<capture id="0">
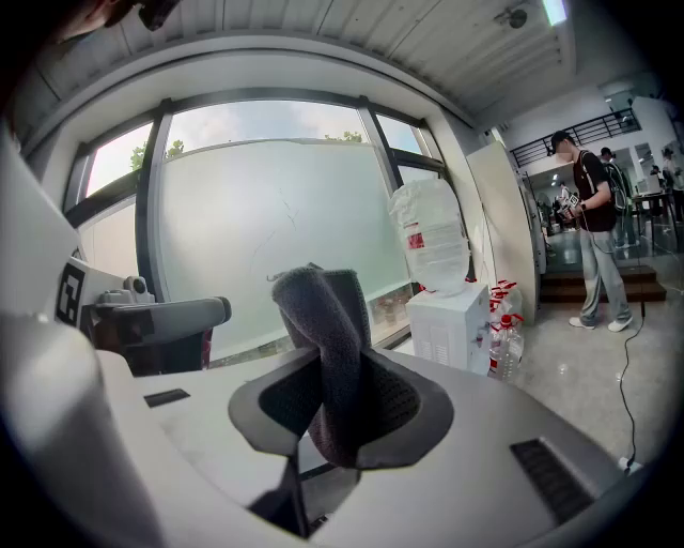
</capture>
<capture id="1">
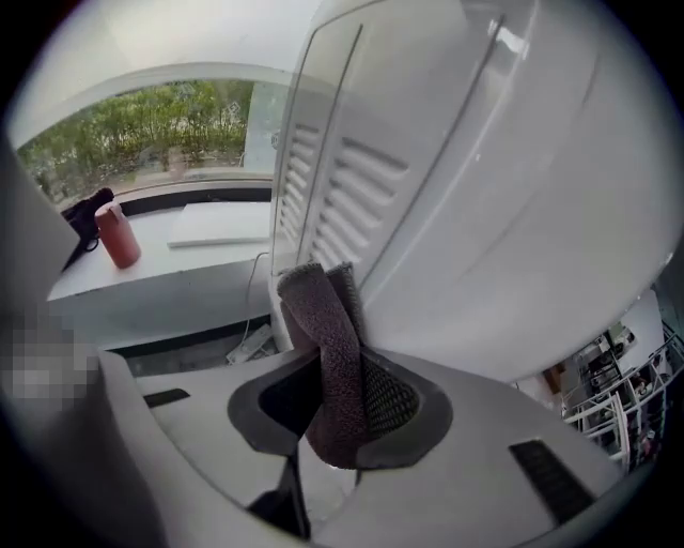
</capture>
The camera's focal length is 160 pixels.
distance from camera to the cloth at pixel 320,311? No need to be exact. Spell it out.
Four inches
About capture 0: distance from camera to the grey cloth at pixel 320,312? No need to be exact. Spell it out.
Four inches
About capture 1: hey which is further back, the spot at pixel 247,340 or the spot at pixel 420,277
The spot at pixel 247,340
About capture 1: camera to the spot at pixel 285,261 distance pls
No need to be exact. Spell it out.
Eight inches
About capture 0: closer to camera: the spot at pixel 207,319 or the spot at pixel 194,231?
The spot at pixel 207,319
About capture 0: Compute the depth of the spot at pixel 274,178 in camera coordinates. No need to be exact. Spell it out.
Thirty-five inches
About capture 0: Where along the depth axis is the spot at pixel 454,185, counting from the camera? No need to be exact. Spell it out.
Fifty-nine inches
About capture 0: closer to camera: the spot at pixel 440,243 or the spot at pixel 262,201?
The spot at pixel 440,243
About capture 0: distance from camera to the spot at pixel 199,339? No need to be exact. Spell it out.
Five inches
